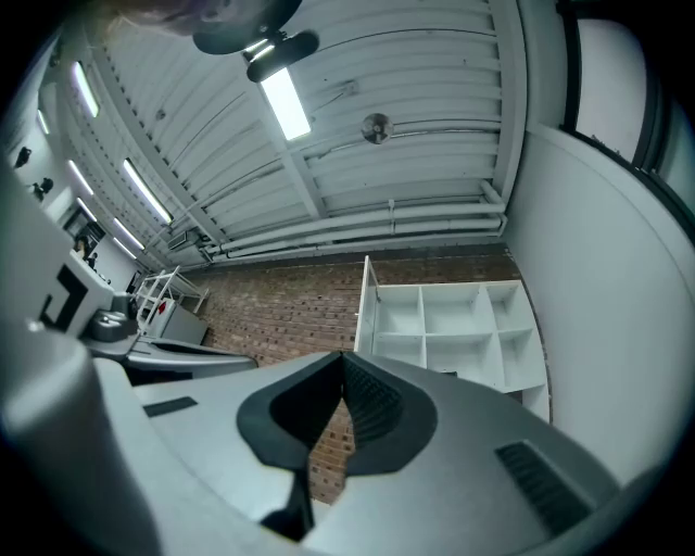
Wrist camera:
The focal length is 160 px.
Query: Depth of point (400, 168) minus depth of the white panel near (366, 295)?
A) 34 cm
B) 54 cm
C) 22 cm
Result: B
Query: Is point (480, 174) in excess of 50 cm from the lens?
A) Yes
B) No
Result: A
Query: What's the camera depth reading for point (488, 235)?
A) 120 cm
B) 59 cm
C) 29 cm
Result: A
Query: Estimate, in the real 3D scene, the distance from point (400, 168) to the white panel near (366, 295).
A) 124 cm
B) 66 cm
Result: A
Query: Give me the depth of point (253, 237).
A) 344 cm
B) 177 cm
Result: B
